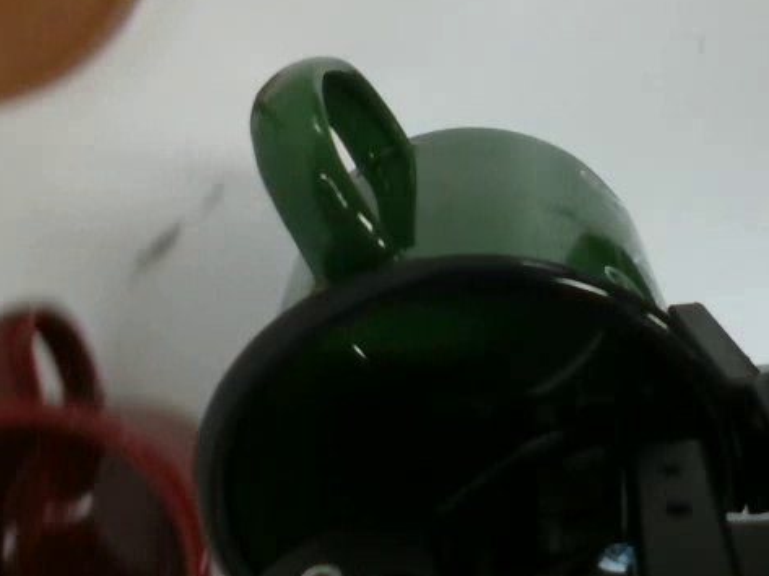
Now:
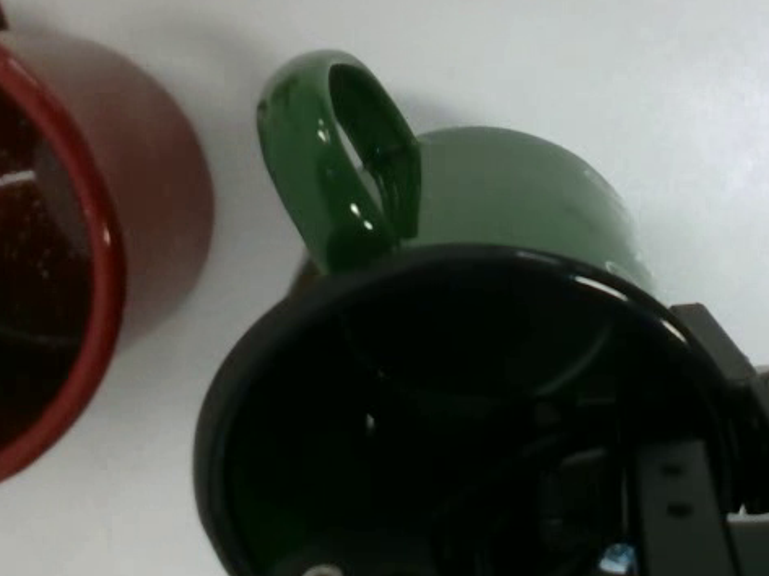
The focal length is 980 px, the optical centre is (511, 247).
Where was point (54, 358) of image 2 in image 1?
out of view
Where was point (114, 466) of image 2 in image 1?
out of view
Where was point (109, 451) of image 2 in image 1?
out of view
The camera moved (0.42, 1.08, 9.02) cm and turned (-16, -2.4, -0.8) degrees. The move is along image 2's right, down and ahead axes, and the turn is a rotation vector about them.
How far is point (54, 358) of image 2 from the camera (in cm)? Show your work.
Match in image 1: out of view, so can't triangulate
Estimated depth ~ 26.5 cm
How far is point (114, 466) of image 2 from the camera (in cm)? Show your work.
Match in image 1: out of view, so can't triangulate
Estimated depth ~ 28.4 cm
